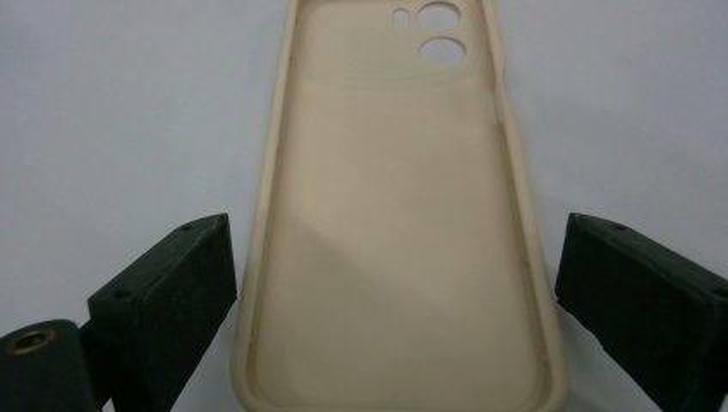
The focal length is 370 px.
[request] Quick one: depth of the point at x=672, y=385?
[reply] Looks like 6.6cm.
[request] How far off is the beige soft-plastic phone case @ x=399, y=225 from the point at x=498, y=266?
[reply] About 3.6cm, straight-line.
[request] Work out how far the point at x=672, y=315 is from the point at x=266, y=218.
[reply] About 11.6cm.
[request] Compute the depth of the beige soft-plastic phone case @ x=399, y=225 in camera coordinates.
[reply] Looks like 13.4cm.
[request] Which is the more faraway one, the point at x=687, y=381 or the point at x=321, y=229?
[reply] The point at x=321, y=229, I'd say.
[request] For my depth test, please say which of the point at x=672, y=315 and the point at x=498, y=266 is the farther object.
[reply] It's the point at x=498, y=266.
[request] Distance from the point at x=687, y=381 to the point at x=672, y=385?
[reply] It's about 0.4cm.
